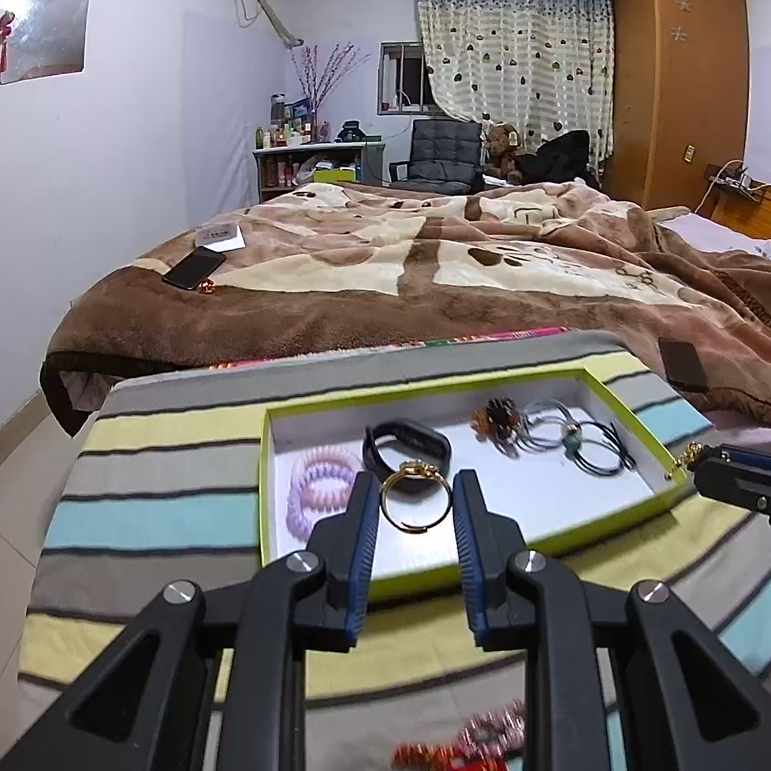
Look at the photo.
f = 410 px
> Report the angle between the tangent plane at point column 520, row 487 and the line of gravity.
roughly 89 degrees
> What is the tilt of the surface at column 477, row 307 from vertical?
roughly 80 degrees
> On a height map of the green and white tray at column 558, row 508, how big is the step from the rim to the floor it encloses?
roughly 31 millimetres
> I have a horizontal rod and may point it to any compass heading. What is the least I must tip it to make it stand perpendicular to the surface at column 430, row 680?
roughly 90 degrees
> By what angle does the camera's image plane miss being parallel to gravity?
roughly 36 degrees
